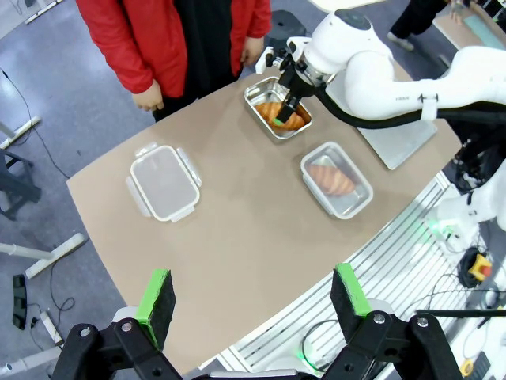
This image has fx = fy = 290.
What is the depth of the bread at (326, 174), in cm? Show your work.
Actual size ≈ 11.3 cm
Endpoints: (316, 164), (345, 194)
Size in the image = √((345 - 316)² + (194 - 164)²) = 42 px
Depth = focal length · actual size / size in the image = 290 · 11.3 / 42 = 78.0 cm
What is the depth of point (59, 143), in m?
1.591
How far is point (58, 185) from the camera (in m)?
1.517
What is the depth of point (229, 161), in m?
0.743
